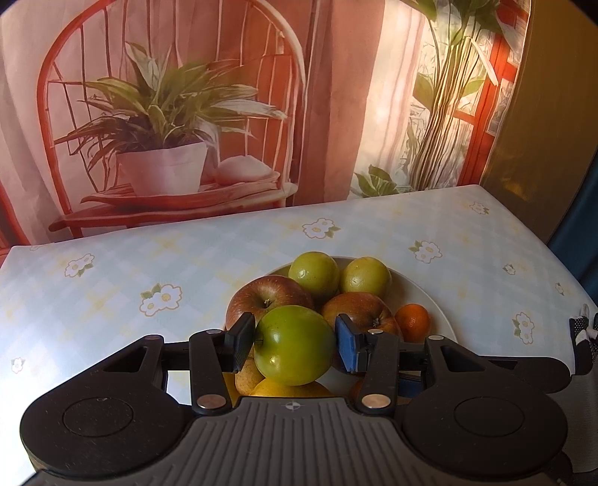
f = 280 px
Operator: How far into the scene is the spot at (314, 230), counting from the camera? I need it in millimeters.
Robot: 337
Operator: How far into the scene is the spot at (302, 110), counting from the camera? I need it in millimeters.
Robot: 378
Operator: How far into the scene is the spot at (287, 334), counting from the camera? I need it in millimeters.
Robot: 133
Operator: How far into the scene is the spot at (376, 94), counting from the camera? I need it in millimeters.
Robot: 390
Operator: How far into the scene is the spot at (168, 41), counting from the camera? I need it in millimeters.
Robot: 246
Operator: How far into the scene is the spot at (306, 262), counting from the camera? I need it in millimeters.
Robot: 227
